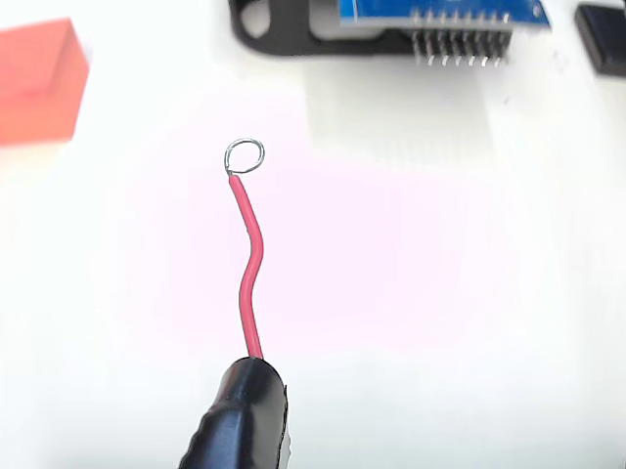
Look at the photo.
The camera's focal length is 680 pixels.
- Estimate how far from the lens the black bracket located at (284, 28) is.
Options: 178 mm | 96 mm | 329 mm
- 329 mm
- For the log: distance between the cube located at (36, 83) and the black bracket located at (284, 28)?
Options: 69 mm | 129 mm
- 129 mm
- Need depth of the cube located at (36, 83) from the camera.
Options: 70 mm | 282 mm | 177 mm | 111 mm
- 282 mm
- For this image, determine the depth of the point at (613, 257).
Options: 288 mm | 427 mm
- 288 mm
- How far off is the point at (332, 176) from the point at (266, 186)?
Options: 30 mm | 18 mm
- 30 mm
- The point at (266, 186) and the point at (124, 393): which of them is farther from the lens?
Options: the point at (124, 393) | the point at (266, 186)
- the point at (266, 186)
- In this picture, how far from the camera is the point at (575, 229)?
Options: 706 mm | 294 mm | 456 mm | 190 mm
- 294 mm
